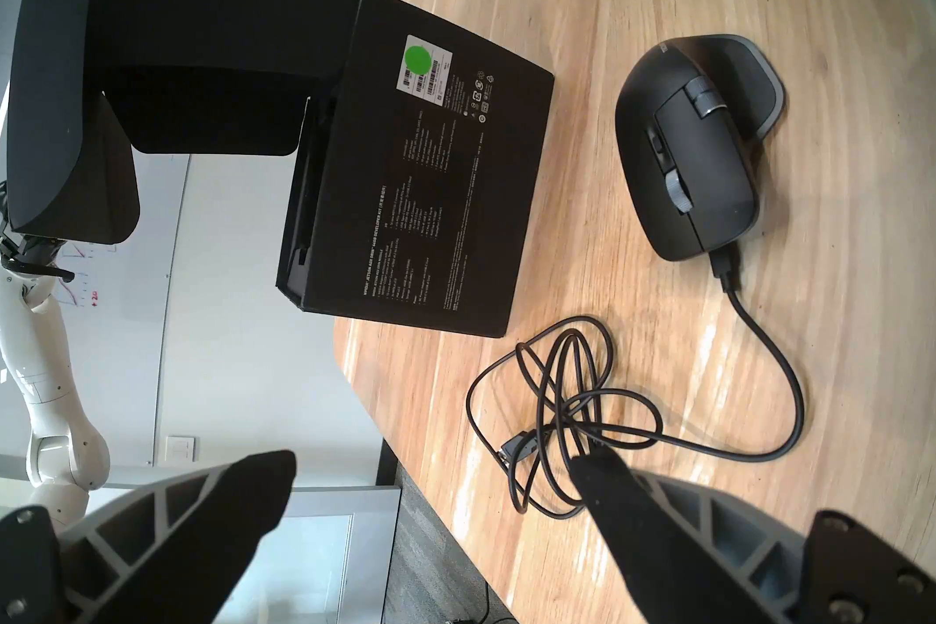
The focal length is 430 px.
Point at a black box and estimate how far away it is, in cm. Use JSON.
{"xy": [418, 159], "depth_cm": 27.5}
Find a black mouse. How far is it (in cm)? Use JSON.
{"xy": [683, 153], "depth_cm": 16.6}
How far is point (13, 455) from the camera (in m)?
1.577
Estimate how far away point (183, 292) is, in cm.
183.9
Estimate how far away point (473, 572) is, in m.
1.615
